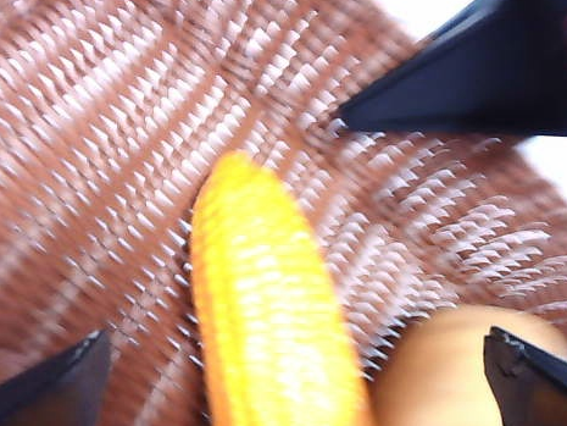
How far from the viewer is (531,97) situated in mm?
181

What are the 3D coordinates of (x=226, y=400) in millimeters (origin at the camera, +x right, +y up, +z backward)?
(-19, -61, -179)

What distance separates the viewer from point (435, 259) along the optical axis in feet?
0.785

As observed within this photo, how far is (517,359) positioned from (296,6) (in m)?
0.154

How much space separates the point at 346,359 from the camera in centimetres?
19.2

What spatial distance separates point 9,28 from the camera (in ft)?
0.652

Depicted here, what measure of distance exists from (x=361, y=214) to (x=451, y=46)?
80mm

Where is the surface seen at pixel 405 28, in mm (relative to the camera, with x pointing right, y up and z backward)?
(44, 66, -201)

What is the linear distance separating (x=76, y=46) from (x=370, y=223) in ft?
0.439

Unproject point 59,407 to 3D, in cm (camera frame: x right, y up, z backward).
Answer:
(-3.8, -3.3, -9.4)

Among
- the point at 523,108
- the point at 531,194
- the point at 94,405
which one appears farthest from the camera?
the point at 531,194

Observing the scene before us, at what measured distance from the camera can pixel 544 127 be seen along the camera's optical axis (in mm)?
184

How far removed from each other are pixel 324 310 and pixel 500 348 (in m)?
0.087

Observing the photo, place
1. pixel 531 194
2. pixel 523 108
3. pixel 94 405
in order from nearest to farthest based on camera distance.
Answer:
1. pixel 94 405
2. pixel 523 108
3. pixel 531 194

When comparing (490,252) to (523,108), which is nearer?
(523,108)

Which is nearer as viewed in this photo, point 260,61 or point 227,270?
point 227,270

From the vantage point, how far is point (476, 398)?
0.179 meters

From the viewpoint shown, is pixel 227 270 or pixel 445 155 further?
pixel 445 155

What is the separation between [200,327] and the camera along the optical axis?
0.643 ft

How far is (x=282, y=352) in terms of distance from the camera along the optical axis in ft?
0.599

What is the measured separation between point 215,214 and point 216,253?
0.014 metres

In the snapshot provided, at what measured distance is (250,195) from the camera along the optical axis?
20.3cm

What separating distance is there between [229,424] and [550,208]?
0.467 feet
